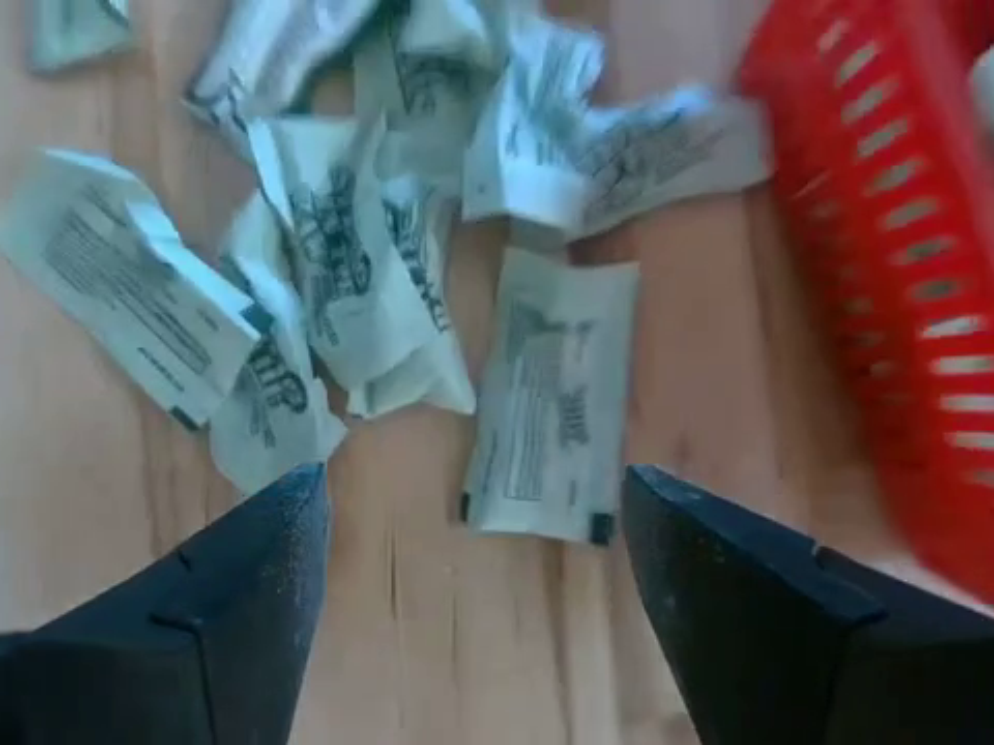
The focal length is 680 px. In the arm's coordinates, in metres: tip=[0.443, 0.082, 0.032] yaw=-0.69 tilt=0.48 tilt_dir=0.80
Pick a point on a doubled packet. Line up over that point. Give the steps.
Doubled packet: at (315, 154)
Where the gripper would land: (461, 481)
Offset right in the image: about -0.032 m
Offset up in the image: about 0.068 m
Image right, in the arm's axes = (cos(yaw), sin(yaw)) = (cos(-0.69), sin(-0.69)) = (0.771, -0.637)
Image up, in the arm's axes = (-sin(yaw), cos(yaw)) = (0.637, 0.771)
Move = offset right * image right + offset up * image up = -0.032 * (0.771, -0.637) + 0.068 * (0.637, 0.771) = (0.019, 0.073) m
New position = tip + move = (0.443, 0.082) + (0.019, 0.073) = (0.462, 0.155) m
Distance to move = sqrt(0.019^2 + 0.073^2) = 0.075 m
Already lined up (within 0.02 m)? 0.075 >= 0.02, so no
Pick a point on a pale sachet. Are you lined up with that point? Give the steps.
Pale sachet: at (545, 462)
Where the gripper would land: (461, 481)
Offset right in the image: about 0.018 m
Offset up in the image: about 0.003 m
Image right, in the arm's axes = (cos(yaw), sin(yaw)) = (cos(-0.69), sin(-0.69)) = (0.771, -0.637)
Image up, in the arm's axes = (-sin(yaw), cos(yaw)) = (0.637, 0.771)
Move = offset right * image right + offset up * image up = 0.018 * (0.771, -0.637) + 0.003 * (0.637, 0.771) = (0.016, -0.009) m
New position = tip + move = (0.443, 0.082) + (0.016, -0.009) = (0.459, 0.073) m
Distance to move = sqrt(0.016^2 + (-0.009)^2) = 0.018 m
Lined up (within 0.02 m)? 0.018 < 0.02, so yes
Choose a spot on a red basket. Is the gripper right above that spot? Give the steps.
Red basket: at (891, 185)
Where the gripper would land: (461, 481)
Offset right in the image: about 0.074 m
Offset up in the image: about 0.053 m
Image right, in the arm's axes = (cos(yaw), sin(yaw)) = (cos(-0.69), sin(-0.69)) = (0.771, -0.637)
Image up, in the arm's axes = (-sin(yaw), cos(yaw)) = (0.637, 0.771)
Move = offset right * image right + offset up * image up = 0.074 * (0.771, -0.637) + 0.053 * (0.637, 0.771) = (0.091, -0.006) m
New position = tip + move = (0.443, 0.082) + (0.091, -0.006) = (0.534, 0.076) m
Distance to move = sqrt(0.091^2 + (-0.006)^2) = 0.091 m
Lined up (within 0.02 m)? 0.091 >= 0.02, so no
